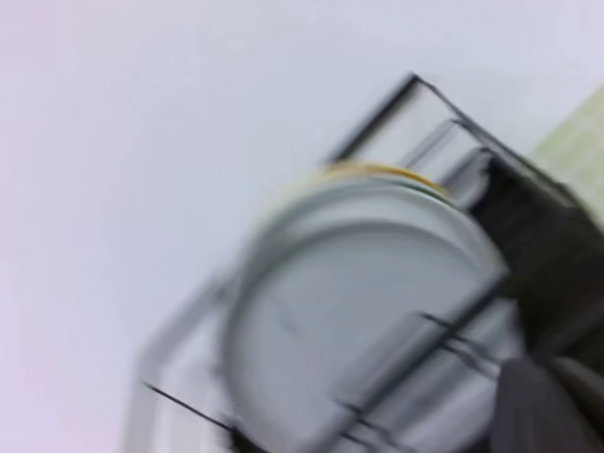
How far is the surface at <200, 243> from me, looking through this camera? Use a full sentence.

The camera is separated from the surface at <200, 243> by 50.7 cm.

What is the true 3D distance from the surface at <44, 171> to the surface at <236, 139>? Use a full sentence.

Measured point to point, the surface at <44, 171> and the surface at <236, 139> are 15.2 cm apart.

Tell me how far into the scene the surface at <234, 216> sits, measured from the camera. Use a full sentence.

The image puts the surface at <234, 216> at a depth of 50.2 cm.

How far away from the viewer does the surface at <174, 184> sit? Use a full sentence.

Along the camera's viewing axis, the surface at <174, 184> is 48.5 cm out.

At what distance from the camera does the surface at <236, 139> appear? Use a full sentence.

The distance from the camera to the surface at <236, 139> is 47.8 cm.

Camera distance of the surface at <156, 256>? Use a full sentence.

The z-distance from the camera to the surface at <156, 256> is 50.7 cm.

How far does the camera sit from the surface at <44, 171>? Use a full sentence.

The distance from the camera to the surface at <44, 171> is 47.1 cm.

Tell me the distance from the viewpoint to the surface at <75, 233>. Use a full sentence.

From where the picture was taken, the surface at <75, 233> is about 49.0 cm away.

